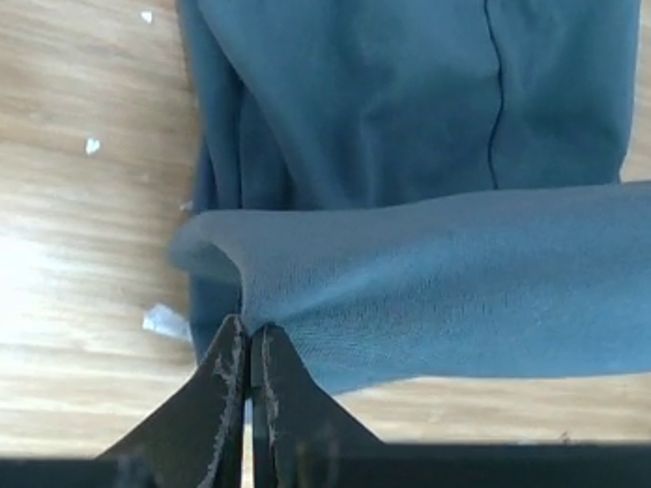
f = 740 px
is the camera less than 10 cm away from point (236,81)
Return a boolean.
false
How far apart are the t-shirt near (455,21) and point (513,187) in real space, point to point?
8.4 cm
Give me the range from the camera to the t-shirt near (455,21).
32.4 cm
What's the 3D distance point (137,79) to point (257,204)?
6.9 cm
